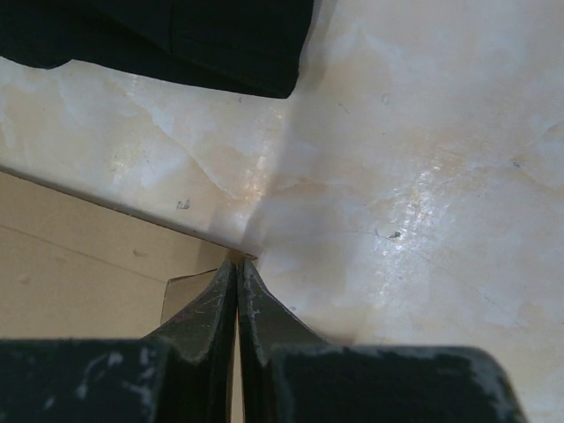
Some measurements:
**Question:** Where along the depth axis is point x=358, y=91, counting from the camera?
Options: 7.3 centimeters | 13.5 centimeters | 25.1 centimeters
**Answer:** 13.5 centimeters

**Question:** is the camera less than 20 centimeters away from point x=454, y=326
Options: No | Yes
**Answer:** Yes

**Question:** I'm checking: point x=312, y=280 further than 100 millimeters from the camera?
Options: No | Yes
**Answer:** Yes

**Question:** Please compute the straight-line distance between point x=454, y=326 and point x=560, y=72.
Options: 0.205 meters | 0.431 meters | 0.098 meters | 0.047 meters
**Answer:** 0.098 meters

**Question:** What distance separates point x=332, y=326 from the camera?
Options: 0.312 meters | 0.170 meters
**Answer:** 0.170 meters

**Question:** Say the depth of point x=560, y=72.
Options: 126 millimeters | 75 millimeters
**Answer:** 126 millimeters

